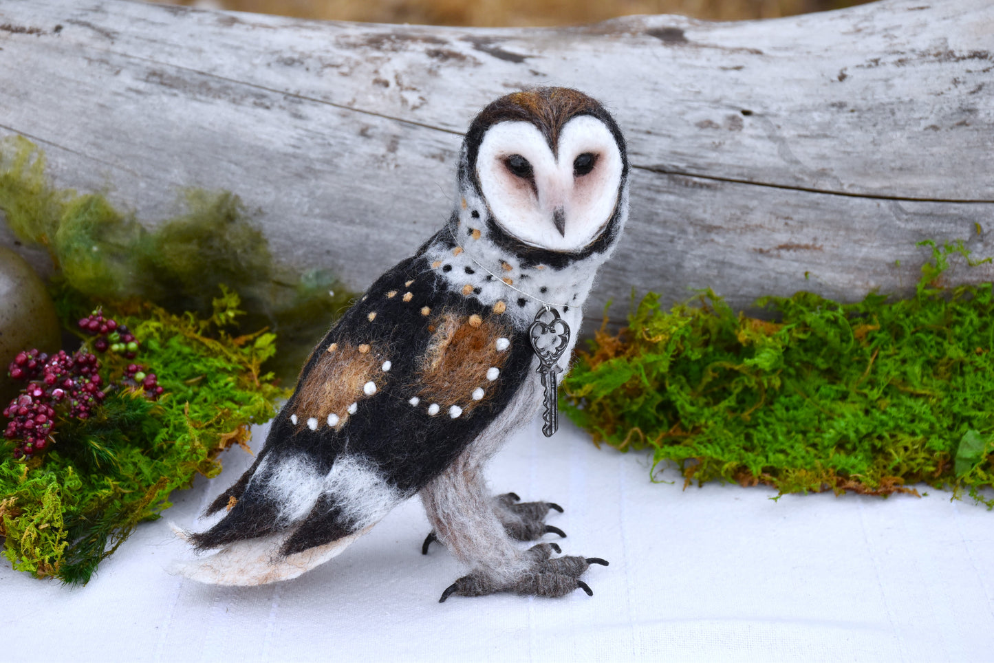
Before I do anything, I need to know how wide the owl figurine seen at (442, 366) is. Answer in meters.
I'd put it at 0.11 meters.
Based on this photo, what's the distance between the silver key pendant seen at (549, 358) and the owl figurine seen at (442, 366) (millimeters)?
Roughly 36 millimeters in a straight line.
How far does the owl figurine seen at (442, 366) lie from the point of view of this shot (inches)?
About 15 inches.
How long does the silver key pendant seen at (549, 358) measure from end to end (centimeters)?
around 4 centimeters
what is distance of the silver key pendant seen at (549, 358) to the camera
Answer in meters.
It's roughly 0.40 meters from the lens.
